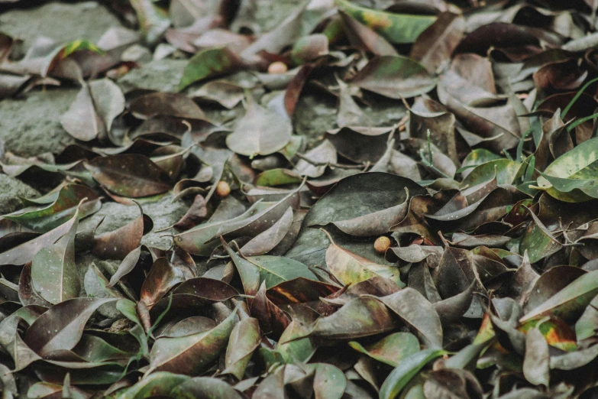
Question: will need to grip the green leaf at pixel (x=57, y=269), how wide is it
A: 3.0 cm
B: 1.6 cm
Answer: A

Question: will need to grip the speckled leaf at pixel (x=538, y=241), how wide is it
[centimetres]
Answer: 3.0 cm.

